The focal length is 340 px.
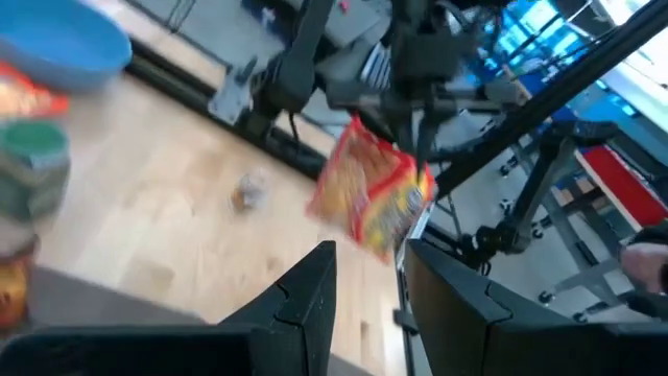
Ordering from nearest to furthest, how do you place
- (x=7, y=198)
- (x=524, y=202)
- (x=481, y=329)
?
1. (x=481, y=329)
2. (x=7, y=198)
3. (x=524, y=202)

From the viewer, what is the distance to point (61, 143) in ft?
0.937

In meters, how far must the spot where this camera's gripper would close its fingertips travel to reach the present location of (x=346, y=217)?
0.234

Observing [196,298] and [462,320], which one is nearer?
[462,320]

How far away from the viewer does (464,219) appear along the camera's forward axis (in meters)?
3.077

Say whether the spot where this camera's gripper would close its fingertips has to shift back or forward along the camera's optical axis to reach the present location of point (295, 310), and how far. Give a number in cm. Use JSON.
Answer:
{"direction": "back", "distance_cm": 4.7}

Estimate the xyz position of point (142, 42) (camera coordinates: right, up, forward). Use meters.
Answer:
(-0.328, 0.252, 0.566)

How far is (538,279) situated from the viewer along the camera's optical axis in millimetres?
3317

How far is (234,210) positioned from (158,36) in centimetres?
39.0

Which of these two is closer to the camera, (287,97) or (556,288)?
(287,97)

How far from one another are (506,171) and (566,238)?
1343mm

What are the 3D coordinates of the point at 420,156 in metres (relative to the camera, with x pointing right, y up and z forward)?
(0.082, 0.035, 0.333)

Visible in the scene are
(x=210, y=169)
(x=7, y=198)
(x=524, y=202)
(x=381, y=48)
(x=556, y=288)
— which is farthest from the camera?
(x=556, y=288)

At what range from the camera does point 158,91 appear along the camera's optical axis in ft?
1.785

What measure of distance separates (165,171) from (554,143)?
718 millimetres

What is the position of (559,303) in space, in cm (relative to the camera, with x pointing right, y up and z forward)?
(211.2, -106.0, 316.7)

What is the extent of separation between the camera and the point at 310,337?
6.3 cm

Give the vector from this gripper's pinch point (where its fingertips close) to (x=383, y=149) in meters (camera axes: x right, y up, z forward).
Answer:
(0.036, 0.060, 0.225)

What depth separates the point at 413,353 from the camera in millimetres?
548

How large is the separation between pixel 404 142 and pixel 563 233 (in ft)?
13.385

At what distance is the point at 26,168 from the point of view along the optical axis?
0.896ft

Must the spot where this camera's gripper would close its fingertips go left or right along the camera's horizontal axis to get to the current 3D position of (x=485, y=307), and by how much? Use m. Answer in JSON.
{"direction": "right", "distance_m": 0.018}

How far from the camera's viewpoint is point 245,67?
0.699 meters

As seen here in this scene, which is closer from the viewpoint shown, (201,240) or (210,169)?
(201,240)

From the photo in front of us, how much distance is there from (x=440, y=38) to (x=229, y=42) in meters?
2.460

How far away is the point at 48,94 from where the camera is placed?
38.2 cm

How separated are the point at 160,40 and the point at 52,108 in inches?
11.96
